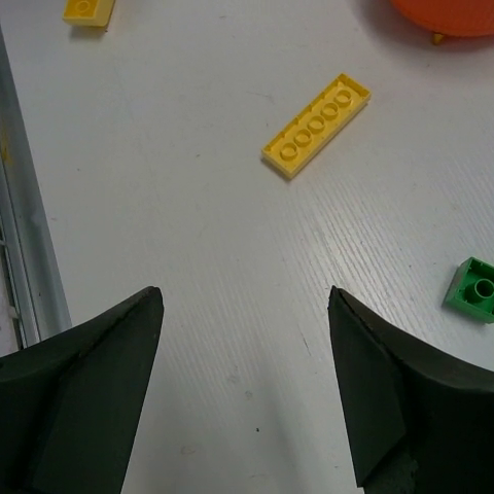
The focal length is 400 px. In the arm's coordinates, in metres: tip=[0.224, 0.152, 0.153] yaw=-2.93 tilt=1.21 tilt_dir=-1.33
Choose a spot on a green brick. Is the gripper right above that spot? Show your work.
Green brick: at (480, 292)
Where the gripper would land: (266, 341)
Offset right in the picture ≈ 0.145 m
Offset up in the picture ≈ 0.030 m
Picture right, in the arm's axes = (cos(yaw), sin(yaw)) = (cos(-2.93), sin(-2.93)) = (-0.978, -0.210)
Picture up, in the arm's axes = (-sin(yaw), cos(yaw)) = (0.210, -0.978)
Move = offset right · picture right + offset up · picture up = 0.145 · (-0.978, -0.210) + 0.030 · (0.210, -0.978) = (-0.136, -0.060) m
Goal = tip + move = (0.224, 0.152) + (-0.136, -0.060) = (0.088, 0.092) m
Length of the move = √((-0.136)² + (-0.060)²) = 0.149 m
Lined up (within 0.02 m)? 0.149 ≥ 0.02, so no
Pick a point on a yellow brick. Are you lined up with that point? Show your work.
Yellow brick: at (317, 124)
Where the gripper would land: (266, 341)
Offset right in the picture ≈ 0.040 m
Offset up in the picture ≈ 0.168 m
Picture right, in the arm's axes = (cos(yaw), sin(yaw)) = (cos(-2.93), sin(-2.93)) = (-0.978, -0.210)
Picture up, in the arm's axes = (-sin(yaw), cos(yaw)) = (0.210, -0.978)
Move = offset right · picture right + offset up · picture up = 0.040 · (-0.978, -0.210) + 0.168 · (0.210, -0.978) = (-0.004, -0.173) m
Goal = tip + move = (0.224, 0.152) + (-0.004, -0.173) = (0.220, -0.021) m
Length of the move = √((-0.004)² + (-0.173)²) = 0.173 m
Lined up (within 0.02 m)? 0.173 ≥ 0.02, so no
